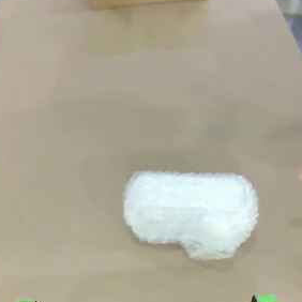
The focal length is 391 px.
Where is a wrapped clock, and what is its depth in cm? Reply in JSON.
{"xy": [189, 213], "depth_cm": 43.7}
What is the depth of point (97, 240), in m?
0.512
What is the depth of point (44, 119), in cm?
60.4
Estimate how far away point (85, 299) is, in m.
0.478
